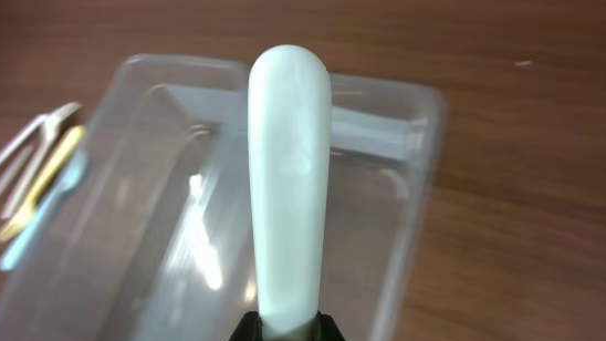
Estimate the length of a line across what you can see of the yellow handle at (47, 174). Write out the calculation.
Real span ≈ 10.8 cm
Endpoints: (28, 202), (80, 127)
Apparent span = sqrt((80 - 28)^2 + (202 - 127)^2) = 91 px
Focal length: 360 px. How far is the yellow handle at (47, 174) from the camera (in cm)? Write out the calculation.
Distance from the camera = focal length * real span / apparent span = 360 * 10.8 / 91 = 42.7 cm
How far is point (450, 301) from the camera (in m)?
0.263
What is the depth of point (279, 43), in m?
0.396
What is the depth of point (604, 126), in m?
0.272
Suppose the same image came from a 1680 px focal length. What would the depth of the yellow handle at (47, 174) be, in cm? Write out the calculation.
Distance from the camera = focal length * real span / apparent span = 1680 * 10.8 / 91 = 199.4 cm
